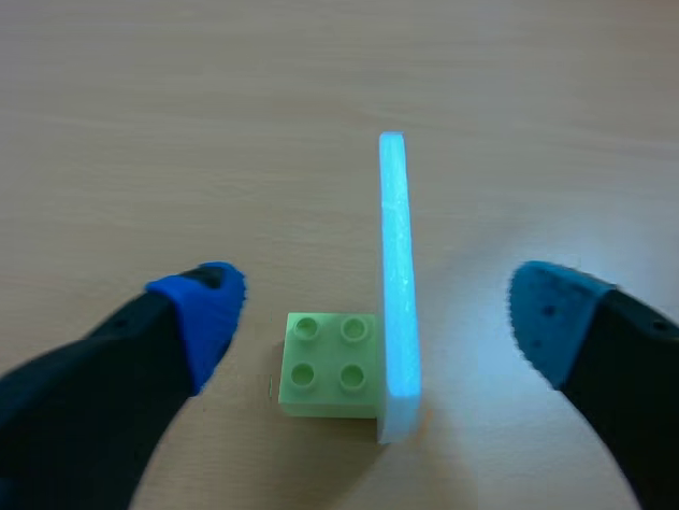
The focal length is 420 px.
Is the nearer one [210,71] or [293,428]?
[293,428]

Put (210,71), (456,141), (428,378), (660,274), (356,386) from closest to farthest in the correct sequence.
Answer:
(356,386), (428,378), (660,274), (456,141), (210,71)

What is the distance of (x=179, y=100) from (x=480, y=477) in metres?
0.229

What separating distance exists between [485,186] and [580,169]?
5.2 cm

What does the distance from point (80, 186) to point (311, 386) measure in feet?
0.508

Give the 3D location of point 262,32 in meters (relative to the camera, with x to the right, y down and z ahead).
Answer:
(-0.048, -0.139, 0.266)

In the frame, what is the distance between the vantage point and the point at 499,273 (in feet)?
0.581

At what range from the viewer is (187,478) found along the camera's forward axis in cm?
13.6

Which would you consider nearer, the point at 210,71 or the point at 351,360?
the point at 351,360

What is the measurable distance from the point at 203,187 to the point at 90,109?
0.296 ft

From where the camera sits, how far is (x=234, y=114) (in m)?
0.227

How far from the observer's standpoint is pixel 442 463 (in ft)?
0.457

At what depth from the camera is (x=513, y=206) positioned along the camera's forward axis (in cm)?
19.6

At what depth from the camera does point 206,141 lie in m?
0.217

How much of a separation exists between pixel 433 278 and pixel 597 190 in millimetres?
98

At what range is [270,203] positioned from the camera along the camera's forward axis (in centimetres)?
19.6

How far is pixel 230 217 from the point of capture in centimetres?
19.2

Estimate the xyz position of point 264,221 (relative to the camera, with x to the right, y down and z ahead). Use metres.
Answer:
(-0.033, -0.015, 0.191)

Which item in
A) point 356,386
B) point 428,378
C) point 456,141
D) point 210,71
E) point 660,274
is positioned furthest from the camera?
point 210,71

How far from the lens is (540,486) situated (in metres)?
0.136

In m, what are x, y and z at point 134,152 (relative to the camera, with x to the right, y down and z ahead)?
(-0.103, -0.052, 0.213)
